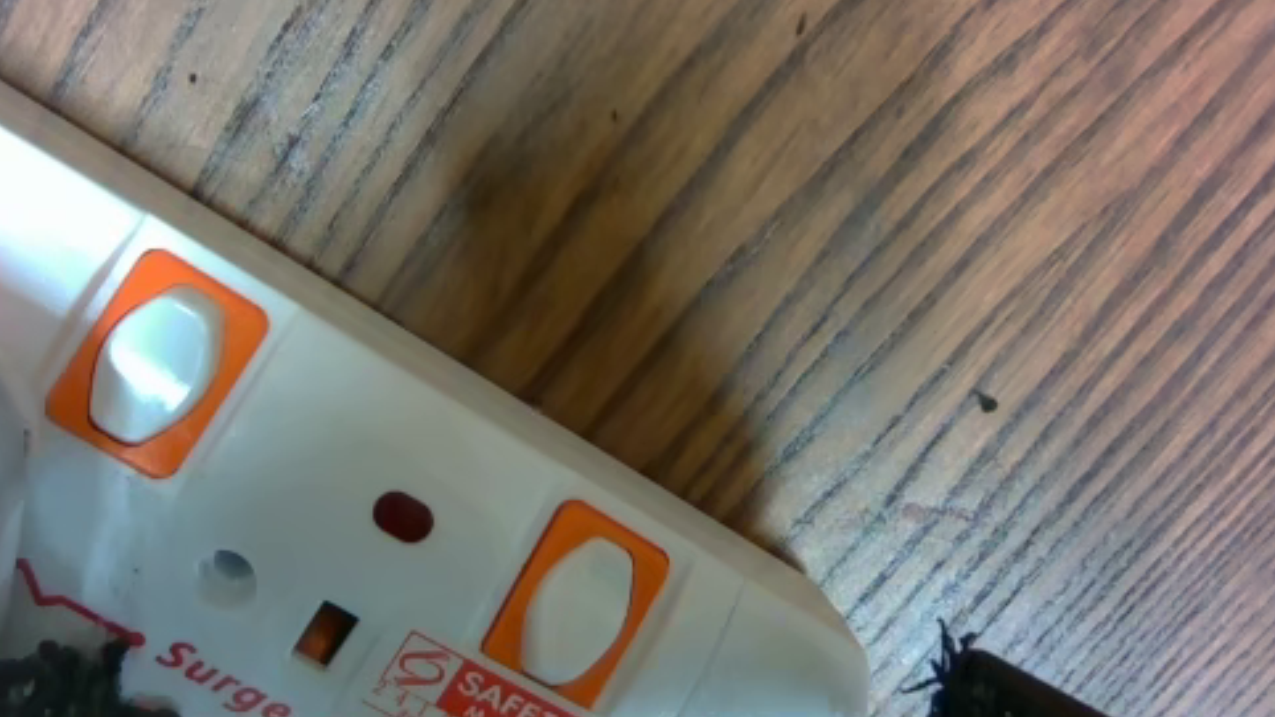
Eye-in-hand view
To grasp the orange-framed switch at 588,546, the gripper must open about 0.016 meters.
